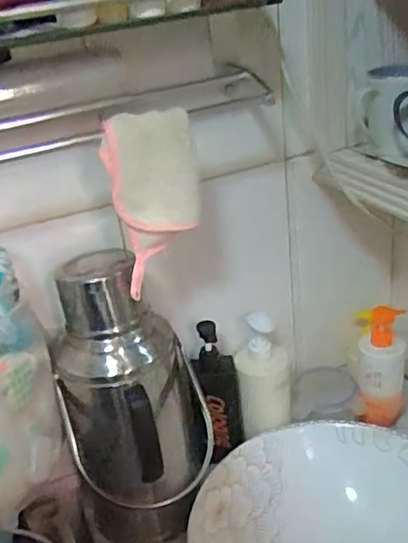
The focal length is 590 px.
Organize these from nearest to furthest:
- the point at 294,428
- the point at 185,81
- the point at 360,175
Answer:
the point at 185,81 < the point at 360,175 < the point at 294,428

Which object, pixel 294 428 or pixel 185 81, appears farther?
pixel 294 428

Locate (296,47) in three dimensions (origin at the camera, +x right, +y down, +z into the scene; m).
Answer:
(0.153, -0.371, 0.987)

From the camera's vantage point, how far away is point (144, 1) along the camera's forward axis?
564 mm

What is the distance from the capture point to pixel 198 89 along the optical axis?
2.328 feet

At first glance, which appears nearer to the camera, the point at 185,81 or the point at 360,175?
the point at 185,81

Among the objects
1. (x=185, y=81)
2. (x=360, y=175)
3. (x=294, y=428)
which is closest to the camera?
(x=185, y=81)

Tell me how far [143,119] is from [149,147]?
3.1 cm

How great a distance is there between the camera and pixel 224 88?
29.18 inches

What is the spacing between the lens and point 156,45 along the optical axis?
1.964 feet

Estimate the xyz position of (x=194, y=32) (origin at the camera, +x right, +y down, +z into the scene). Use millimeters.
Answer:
(-10, -252, 627)

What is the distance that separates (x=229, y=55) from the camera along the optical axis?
708 millimetres

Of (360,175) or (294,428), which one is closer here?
(360,175)

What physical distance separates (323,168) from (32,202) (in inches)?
15.59

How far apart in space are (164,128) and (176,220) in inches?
3.79

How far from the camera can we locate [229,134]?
801 millimetres

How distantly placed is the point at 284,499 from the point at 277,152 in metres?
0.502

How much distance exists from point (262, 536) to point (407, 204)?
0.494 m

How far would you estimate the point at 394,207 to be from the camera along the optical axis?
723 mm

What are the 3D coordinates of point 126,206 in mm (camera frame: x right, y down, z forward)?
(-78, -67, 607)

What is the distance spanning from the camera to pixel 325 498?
864 mm

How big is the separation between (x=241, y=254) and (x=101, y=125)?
31.4 centimetres

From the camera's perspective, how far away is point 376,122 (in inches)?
29.66
